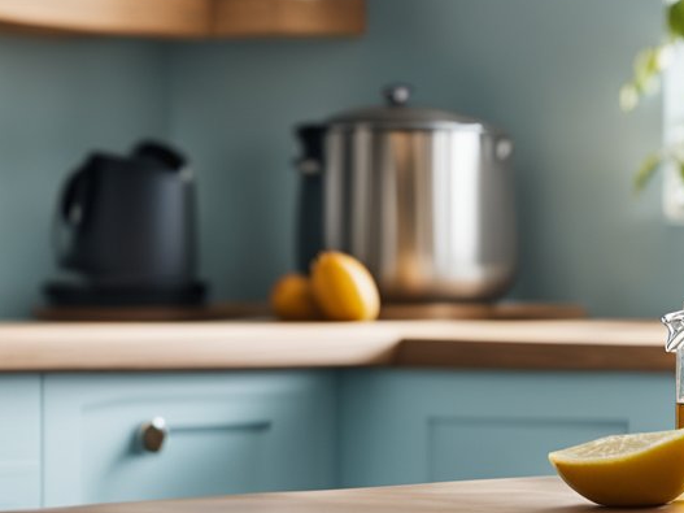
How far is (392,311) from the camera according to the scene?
3.31 meters

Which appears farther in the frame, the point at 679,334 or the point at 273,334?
the point at 273,334

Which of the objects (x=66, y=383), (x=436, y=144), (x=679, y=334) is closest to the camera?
(x=679, y=334)

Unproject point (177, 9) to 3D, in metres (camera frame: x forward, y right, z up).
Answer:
(3.49, -0.28, 0.41)

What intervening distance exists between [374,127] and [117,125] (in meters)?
0.62

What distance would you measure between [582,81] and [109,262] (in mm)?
839

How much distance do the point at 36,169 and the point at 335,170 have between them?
558 mm

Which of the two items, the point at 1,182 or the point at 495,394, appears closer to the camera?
the point at 495,394

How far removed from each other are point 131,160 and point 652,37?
87cm

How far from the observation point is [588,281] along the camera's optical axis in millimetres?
3454

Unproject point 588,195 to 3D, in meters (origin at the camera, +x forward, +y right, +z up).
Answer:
(3.46, 0.41, 0.10)

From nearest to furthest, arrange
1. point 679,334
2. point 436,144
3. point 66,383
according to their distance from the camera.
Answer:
point 679,334, point 66,383, point 436,144

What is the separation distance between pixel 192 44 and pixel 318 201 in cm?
58

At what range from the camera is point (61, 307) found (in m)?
3.35

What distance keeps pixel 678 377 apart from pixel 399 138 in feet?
6.54

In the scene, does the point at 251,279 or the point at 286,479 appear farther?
the point at 251,279

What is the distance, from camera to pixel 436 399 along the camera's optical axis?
9.56 feet

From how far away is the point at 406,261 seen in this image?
3.31m

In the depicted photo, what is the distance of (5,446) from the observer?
2666 millimetres

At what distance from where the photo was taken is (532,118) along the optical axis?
11.5 ft

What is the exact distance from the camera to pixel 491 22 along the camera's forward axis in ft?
11.6

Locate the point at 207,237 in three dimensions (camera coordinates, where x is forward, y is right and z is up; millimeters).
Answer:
(3796, -246, 36)

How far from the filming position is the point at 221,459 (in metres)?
2.87
